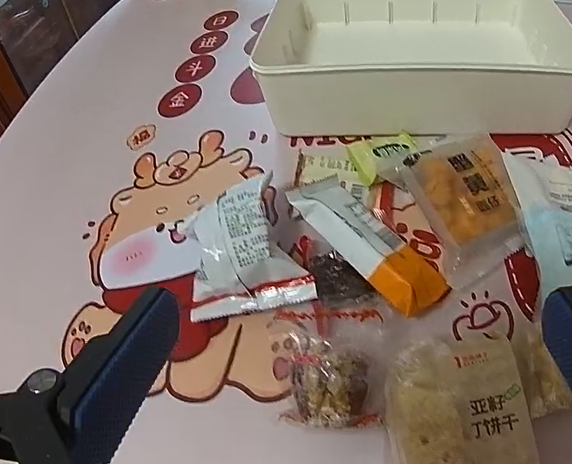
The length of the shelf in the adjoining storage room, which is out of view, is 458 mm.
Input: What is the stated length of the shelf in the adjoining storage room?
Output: The stated length of the shelf is 458 mm.
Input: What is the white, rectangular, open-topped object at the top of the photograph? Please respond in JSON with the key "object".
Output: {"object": "plastic bin"}
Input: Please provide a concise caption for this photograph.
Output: Assorted packaged snacks lie beside an empty white bin on a table decorated with cartoon artwork.
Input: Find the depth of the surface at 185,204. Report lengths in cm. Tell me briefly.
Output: 39.0 cm, roughly.
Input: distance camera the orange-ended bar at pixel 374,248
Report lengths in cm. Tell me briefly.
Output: 28.4 cm, roughly.
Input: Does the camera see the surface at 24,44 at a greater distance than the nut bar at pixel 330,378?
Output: yes
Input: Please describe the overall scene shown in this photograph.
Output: Several individually wrapped snacks are spread across a pale table covered with a cartoon design and Chinese characters in red circles. An empty white plastic bin stands behind them, and dark gripper fingers are visible at the lower left and right edges.
